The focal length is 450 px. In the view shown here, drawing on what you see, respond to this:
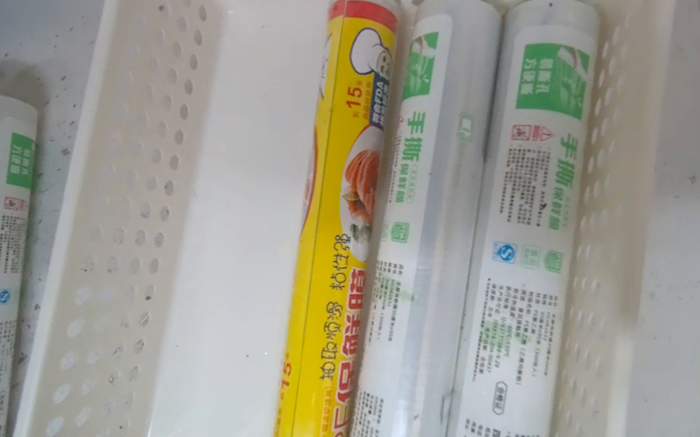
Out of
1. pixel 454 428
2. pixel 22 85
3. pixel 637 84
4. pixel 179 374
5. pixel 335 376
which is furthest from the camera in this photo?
pixel 22 85

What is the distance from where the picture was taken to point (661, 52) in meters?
0.17

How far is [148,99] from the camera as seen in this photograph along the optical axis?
260 mm

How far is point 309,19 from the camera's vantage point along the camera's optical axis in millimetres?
290

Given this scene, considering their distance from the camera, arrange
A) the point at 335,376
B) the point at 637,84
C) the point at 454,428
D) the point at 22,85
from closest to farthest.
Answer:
1. the point at 637,84
2. the point at 454,428
3. the point at 335,376
4. the point at 22,85

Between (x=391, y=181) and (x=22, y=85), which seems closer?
(x=391, y=181)

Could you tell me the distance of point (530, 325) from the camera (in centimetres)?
20.3

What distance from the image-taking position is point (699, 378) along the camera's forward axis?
0.734ft

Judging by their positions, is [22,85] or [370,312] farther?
[22,85]

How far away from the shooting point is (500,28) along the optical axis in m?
0.23

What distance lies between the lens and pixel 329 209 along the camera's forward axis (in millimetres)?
242

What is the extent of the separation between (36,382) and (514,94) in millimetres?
265

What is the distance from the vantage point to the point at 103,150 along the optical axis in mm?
238

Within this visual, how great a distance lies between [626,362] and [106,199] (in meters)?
0.25

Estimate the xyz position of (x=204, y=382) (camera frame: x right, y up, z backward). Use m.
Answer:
(-0.089, -0.095, -0.284)

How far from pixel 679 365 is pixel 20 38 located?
47.4 cm

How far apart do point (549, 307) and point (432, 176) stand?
0.08m

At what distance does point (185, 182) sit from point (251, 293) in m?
0.08

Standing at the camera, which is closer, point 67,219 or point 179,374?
point 67,219

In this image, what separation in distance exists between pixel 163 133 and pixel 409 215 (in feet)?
0.51

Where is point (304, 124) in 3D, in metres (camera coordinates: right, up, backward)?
(-0.028, 0.056, -0.288)

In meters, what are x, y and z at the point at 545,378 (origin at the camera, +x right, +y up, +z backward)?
(0.091, -0.069, -0.200)

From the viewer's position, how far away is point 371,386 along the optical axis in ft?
0.72
